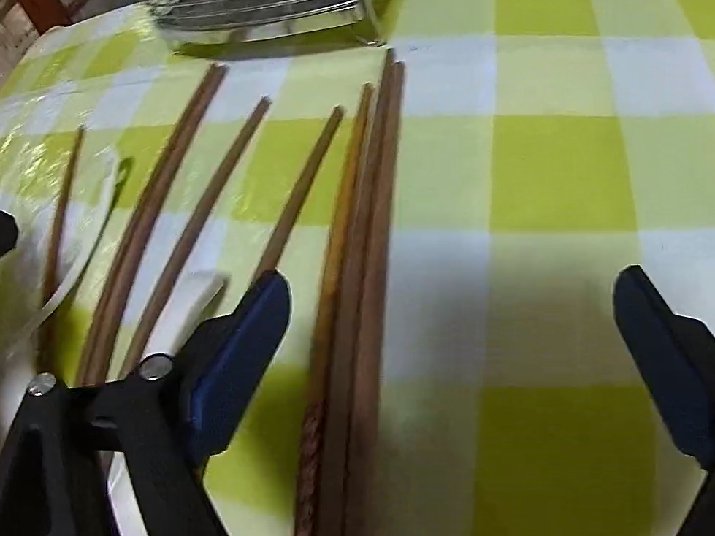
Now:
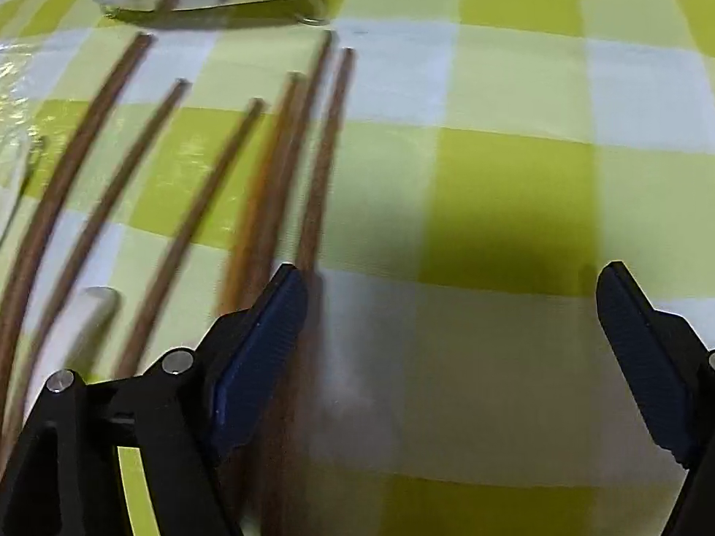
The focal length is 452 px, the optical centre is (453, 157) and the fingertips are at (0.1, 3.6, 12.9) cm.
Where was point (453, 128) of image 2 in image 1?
[500, 116]
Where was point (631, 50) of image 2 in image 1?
[639, 41]
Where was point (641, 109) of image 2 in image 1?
[652, 87]
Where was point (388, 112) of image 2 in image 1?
[444, 108]
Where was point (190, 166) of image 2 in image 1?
[283, 166]
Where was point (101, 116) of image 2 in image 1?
[189, 134]
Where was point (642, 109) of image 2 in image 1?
[653, 86]
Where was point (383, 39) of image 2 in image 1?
[434, 52]
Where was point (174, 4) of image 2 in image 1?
[245, 36]
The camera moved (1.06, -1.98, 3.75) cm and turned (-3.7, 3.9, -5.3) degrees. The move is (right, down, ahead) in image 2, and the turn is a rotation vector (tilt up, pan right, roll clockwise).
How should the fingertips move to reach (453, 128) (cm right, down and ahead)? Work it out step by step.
Same point in image 1: (500, 116)
Lens distortion: small
With the camera's turn undone = (500, 116) rotated by (3.7, -3.9, 5.3) degrees = (474, 90)
Shift in y = 90 - 128 = -38 px
Pixels from centre = 90 - 157 = -67 px
Depth = (focal length · move down - pixels from centre · move ahead) / shift = (452 · (-1.98) - (-67) · 3.75) / (-38) = (-894.96 - (-251.25)) / (-38) = -643.71 / (-38) = 16.9 cm
Right of the camera = (x - centre x) · depth / focal length = (453 - 453) · 16.9 / 452 = 0.0 cm
Down from the camera = (y - centre y) · depth / focal length = (128 - 157) · 16.9 / 452 = -1.1 cm
Offset = (right, down, depth) - fingertips = (0.0, -1.1, 16.9) - (0.1, 3.6, 12.9) = (-0.1, -4.7, 4.0) cm
Is that point where the fingertips would close? no
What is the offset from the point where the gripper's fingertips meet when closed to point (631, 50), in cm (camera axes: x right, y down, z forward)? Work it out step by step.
Same point in image 1: (639, 41)
Lens distortion: too large to triangulate
Depth by eye ≈ 18.3 cm
Right of the camera ≈ 7.8 cm
Down from the camera ≈ -4.7 cm
Offset = (right, down, depth) - fingertips = (7.8, -4.7, 18.3) - (0.1, 3.6, 12.9) = (7.7, -8.3, 5.4) cm
Is that point where the fingertips would close? no
